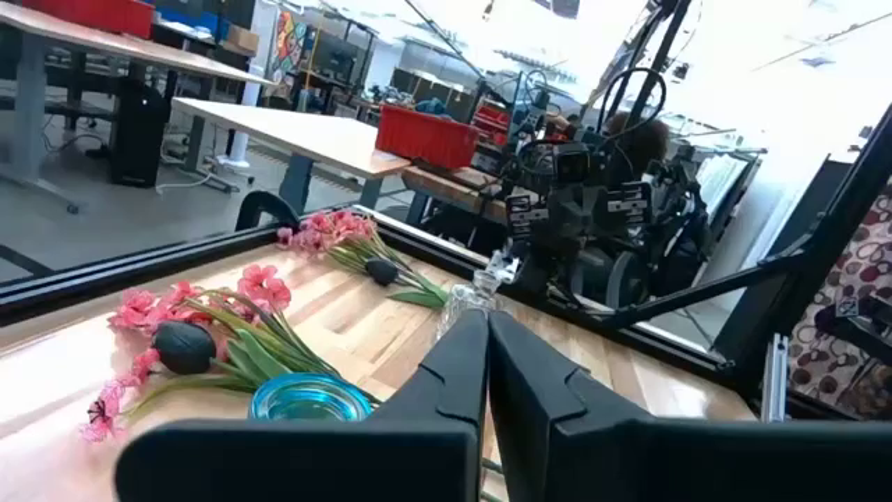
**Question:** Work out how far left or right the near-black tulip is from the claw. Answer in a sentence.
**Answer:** It's 21 centimeters to the left.

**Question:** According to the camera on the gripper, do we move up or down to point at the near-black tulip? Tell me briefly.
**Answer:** Down, in its own frame.

